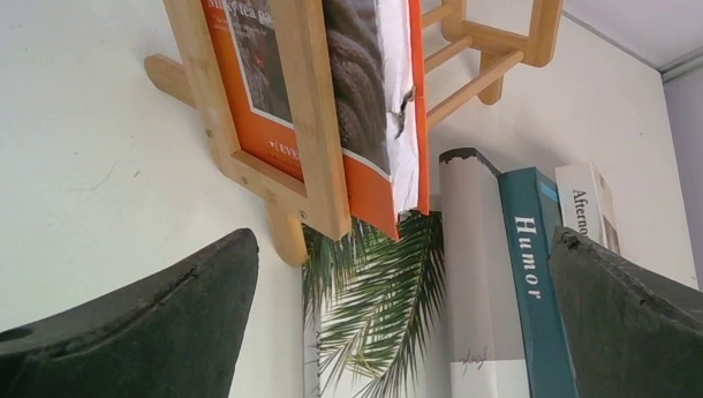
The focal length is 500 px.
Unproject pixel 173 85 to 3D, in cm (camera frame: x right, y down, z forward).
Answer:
(-14.4, -9.3, 42.0)

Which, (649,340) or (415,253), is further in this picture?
(415,253)

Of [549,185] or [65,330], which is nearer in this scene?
[65,330]

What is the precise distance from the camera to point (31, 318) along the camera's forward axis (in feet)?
1.193

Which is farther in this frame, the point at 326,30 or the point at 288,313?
the point at 288,313

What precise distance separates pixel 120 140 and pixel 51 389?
0.385m

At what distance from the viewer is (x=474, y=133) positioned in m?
0.607

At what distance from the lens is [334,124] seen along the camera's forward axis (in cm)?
30.2

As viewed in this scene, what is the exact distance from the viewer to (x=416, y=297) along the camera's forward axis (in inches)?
18.07

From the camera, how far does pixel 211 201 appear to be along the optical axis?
438 mm

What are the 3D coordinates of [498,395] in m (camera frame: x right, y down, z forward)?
(0.117, 0.155, 0.386)

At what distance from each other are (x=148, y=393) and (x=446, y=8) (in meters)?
0.584

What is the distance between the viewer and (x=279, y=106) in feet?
1.153

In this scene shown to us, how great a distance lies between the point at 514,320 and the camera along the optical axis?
445mm

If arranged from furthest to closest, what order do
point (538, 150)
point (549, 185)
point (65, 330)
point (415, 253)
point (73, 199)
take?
point (538, 150) > point (549, 185) > point (415, 253) > point (73, 199) > point (65, 330)

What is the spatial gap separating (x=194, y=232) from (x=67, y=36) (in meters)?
0.188

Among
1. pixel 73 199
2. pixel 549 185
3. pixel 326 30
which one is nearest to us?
pixel 326 30

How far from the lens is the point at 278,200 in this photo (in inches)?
15.52

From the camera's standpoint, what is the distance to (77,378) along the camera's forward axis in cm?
7.3

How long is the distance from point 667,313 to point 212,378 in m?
0.097

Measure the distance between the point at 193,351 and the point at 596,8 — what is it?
91.0 cm

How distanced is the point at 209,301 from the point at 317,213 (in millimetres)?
245

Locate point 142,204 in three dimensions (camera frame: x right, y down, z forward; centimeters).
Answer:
(-16.4, 0.4, 41.3)
